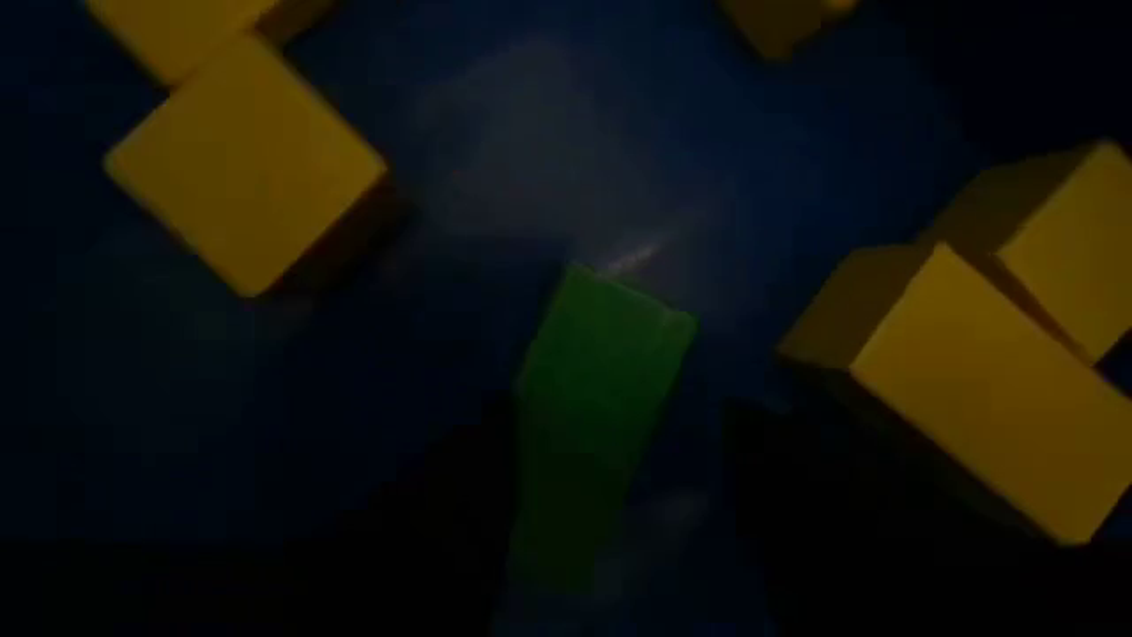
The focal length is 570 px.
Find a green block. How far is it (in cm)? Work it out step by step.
Location: (611, 344)
Opposite edges: (518, 572), (632, 290)
Apparent size = sqrt((632 - 518)^2 + (572 - 290)^2) = 304 px
True size: about 5.6 cm
Depth = focal length * true size / apparent size = 570 * 5.6 / 304 = 10.5 cm
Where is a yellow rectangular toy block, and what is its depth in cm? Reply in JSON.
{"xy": [1035, 222], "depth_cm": 9.7}
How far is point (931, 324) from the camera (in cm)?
9.4
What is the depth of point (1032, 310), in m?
0.099
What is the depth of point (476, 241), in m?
0.118
